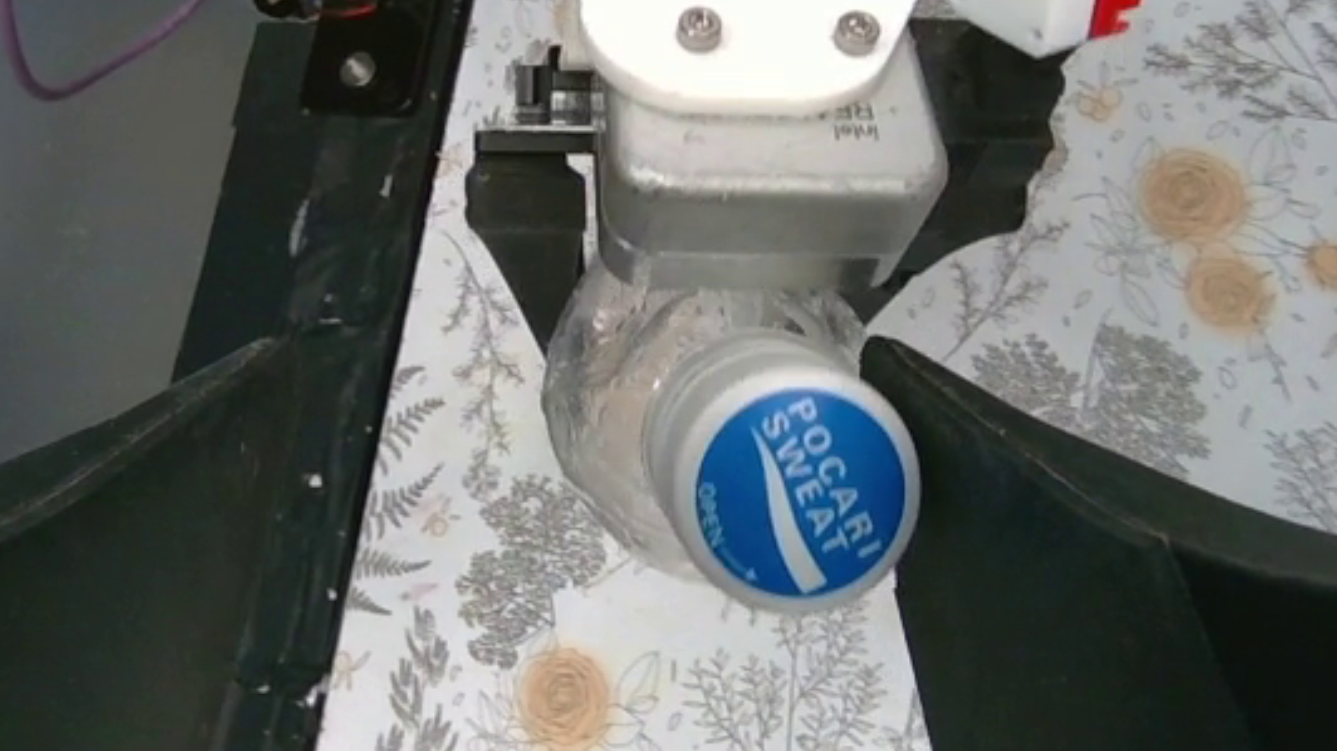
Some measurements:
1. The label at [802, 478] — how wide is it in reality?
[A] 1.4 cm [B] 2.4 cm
B
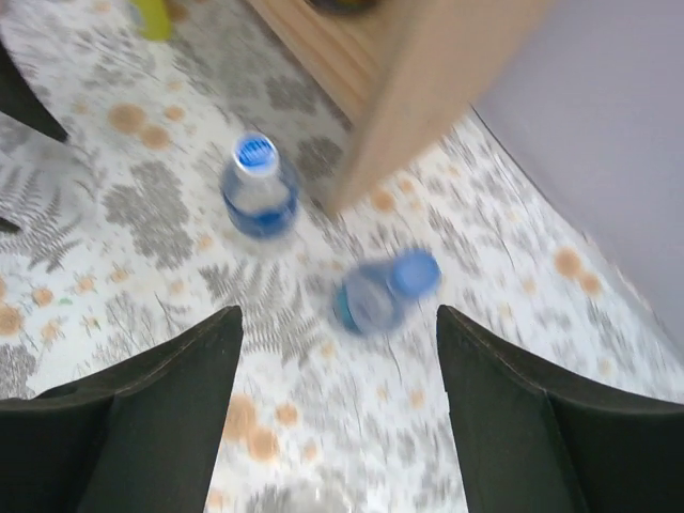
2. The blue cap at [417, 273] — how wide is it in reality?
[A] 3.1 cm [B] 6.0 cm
A
